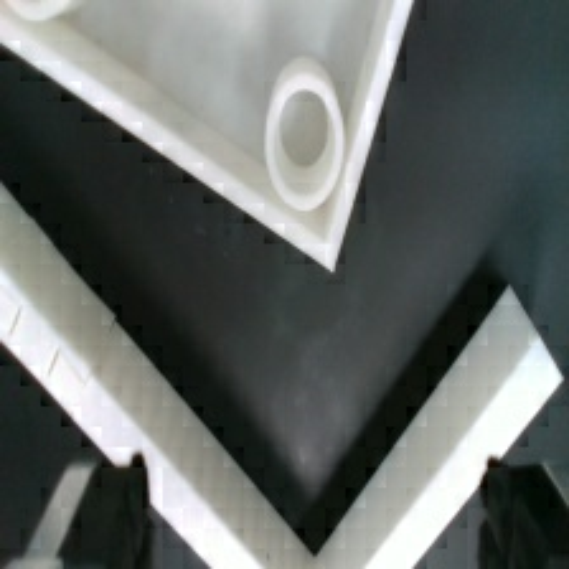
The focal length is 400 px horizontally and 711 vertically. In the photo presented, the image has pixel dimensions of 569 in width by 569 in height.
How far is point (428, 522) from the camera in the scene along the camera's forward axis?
0.708 ft

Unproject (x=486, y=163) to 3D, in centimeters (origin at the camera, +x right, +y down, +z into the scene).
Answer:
(9.4, -3.1, 19.2)

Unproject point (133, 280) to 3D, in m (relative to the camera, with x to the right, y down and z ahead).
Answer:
(-0.081, 0.000, 0.211)

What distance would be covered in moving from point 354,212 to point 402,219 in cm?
2.4

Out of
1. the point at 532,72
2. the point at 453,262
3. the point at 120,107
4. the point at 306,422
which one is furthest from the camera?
the point at 306,422

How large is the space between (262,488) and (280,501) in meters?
0.01

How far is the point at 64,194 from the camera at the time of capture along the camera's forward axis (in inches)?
7.86

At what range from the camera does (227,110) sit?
0.18m

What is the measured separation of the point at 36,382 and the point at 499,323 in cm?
24.9

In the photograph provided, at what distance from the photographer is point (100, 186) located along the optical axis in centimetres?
19.8

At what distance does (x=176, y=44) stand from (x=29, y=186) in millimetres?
88

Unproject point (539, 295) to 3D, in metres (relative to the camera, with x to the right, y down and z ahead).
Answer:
(0.130, 0.005, 0.208)

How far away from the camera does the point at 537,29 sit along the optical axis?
7.03 inches

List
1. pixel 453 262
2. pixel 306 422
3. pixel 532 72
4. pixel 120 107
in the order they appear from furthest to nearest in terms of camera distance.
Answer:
pixel 306 422, pixel 453 262, pixel 532 72, pixel 120 107

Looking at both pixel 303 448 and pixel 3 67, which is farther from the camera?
pixel 303 448

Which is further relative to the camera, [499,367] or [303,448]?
[303,448]

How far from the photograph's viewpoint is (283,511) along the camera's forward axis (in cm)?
24.6

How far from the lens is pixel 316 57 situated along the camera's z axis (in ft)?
0.58

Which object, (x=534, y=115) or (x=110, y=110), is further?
(x=534, y=115)

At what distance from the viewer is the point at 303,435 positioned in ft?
0.77

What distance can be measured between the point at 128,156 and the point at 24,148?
5.0cm

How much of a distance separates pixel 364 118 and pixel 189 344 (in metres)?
0.12

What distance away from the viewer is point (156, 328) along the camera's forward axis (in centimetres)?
21.7
